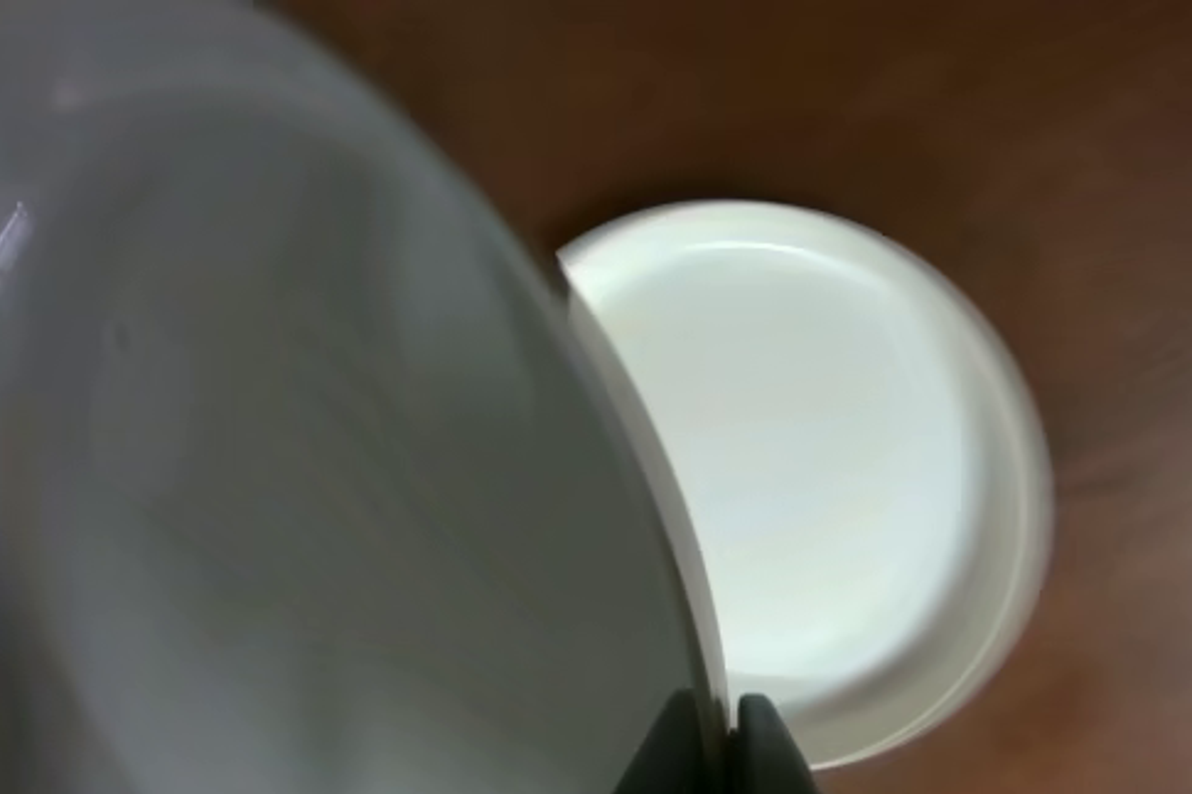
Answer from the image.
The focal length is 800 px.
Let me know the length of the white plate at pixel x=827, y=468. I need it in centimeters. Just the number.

18.5

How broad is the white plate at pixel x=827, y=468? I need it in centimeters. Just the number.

11.7

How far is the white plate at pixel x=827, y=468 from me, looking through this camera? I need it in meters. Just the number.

0.264

